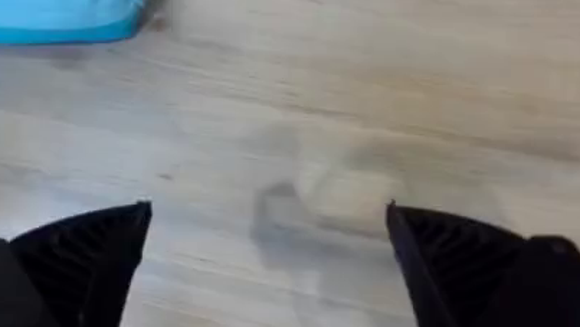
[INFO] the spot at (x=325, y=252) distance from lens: 17.1 inches.
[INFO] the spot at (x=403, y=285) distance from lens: 16.9 inches.
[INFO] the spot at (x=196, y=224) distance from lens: 17.4 inches.
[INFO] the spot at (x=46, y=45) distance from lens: 17.8 inches.
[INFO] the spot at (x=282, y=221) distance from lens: 17.2 inches.
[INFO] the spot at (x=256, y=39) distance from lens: 17.2 inches.
